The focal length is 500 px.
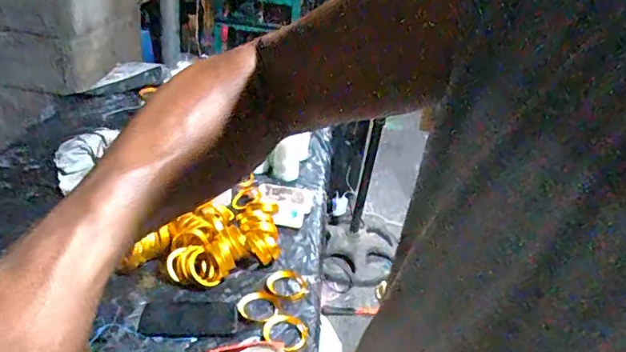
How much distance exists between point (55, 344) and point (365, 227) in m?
1.974

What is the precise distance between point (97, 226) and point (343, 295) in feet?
5.476

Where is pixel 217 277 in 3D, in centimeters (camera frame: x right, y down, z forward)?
(-17.5, 18.5, 91.3)

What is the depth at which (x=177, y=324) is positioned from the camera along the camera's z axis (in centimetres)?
81.6

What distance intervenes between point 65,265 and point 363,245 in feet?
6.109

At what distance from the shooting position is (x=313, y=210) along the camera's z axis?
45.30 inches

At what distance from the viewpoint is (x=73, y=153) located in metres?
1.168

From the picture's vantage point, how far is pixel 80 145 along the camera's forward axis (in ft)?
3.869

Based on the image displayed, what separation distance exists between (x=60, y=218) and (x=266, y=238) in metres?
0.706

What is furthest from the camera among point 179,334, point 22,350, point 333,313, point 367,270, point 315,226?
point 367,270

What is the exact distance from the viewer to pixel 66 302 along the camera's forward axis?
0.803ft

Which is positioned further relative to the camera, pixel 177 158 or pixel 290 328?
pixel 290 328

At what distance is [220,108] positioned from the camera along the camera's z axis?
0.352 meters

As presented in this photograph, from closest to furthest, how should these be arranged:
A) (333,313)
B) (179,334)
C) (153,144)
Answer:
(153,144), (179,334), (333,313)

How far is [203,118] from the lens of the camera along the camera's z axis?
1.134ft

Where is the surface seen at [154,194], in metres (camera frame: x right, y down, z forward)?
(-0.097, 0.012, 0.307)

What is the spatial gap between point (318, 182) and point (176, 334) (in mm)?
586

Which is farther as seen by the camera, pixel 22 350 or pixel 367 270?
pixel 367 270

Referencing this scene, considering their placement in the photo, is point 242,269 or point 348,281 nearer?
point 242,269

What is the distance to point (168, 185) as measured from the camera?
318 mm

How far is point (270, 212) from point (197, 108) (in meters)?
0.703

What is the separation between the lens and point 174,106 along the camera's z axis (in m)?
0.345

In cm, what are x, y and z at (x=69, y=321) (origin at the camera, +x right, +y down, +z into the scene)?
(-11.9, 7.1, 24.3)
